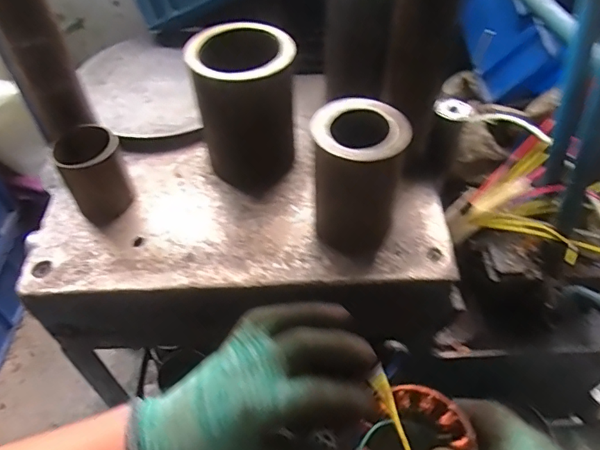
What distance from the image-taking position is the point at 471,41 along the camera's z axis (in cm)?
80.8

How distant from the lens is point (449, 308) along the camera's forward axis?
22.57 inches

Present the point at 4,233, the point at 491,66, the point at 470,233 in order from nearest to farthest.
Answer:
the point at 470,233 → the point at 491,66 → the point at 4,233

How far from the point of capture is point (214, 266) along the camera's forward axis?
52.3 cm

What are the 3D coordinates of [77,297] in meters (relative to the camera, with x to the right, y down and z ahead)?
(-0.237, 0.077, 0.519)

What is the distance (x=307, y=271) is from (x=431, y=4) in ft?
0.944

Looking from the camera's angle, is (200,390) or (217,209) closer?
(200,390)

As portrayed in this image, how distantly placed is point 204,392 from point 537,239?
18.68 inches

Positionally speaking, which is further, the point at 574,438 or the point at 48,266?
the point at 574,438

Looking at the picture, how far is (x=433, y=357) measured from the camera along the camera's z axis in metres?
0.645

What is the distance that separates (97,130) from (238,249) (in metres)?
0.209

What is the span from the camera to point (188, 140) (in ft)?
2.123

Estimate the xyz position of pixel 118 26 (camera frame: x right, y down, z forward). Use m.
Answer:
(-0.375, -0.409, 1.009)

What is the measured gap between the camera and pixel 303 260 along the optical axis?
0.526 meters

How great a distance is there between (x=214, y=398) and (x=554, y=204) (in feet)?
1.561

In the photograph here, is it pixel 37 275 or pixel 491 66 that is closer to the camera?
pixel 37 275

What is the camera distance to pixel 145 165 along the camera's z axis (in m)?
0.633

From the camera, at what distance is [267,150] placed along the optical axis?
600 mm

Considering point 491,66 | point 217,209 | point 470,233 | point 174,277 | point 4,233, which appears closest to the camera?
point 174,277

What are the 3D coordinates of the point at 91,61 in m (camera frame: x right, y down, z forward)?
(-0.318, -0.249, 0.748)

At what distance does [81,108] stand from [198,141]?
149 millimetres

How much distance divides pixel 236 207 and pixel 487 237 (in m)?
0.329

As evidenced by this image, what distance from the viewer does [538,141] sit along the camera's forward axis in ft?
2.016
